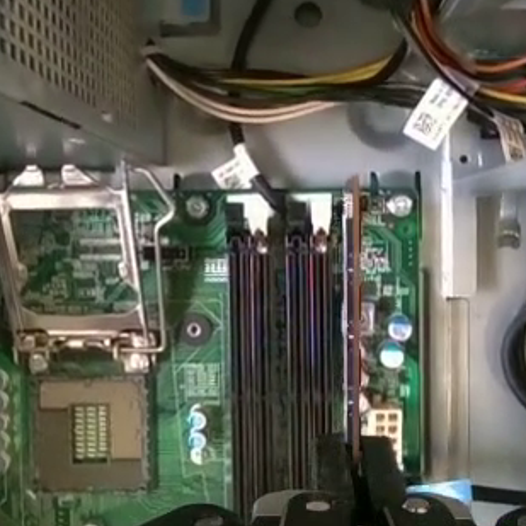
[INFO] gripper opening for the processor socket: 4.0 cm
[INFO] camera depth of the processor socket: 23.8 cm
